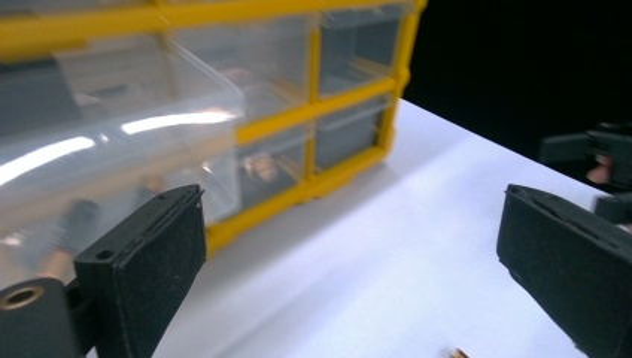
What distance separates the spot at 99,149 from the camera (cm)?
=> 11.8
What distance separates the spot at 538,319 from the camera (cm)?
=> 28.0
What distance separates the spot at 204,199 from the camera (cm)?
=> 17.9
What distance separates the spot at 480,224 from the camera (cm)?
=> 36.5
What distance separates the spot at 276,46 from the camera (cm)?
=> 24.8
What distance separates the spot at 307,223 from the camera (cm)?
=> 35.0
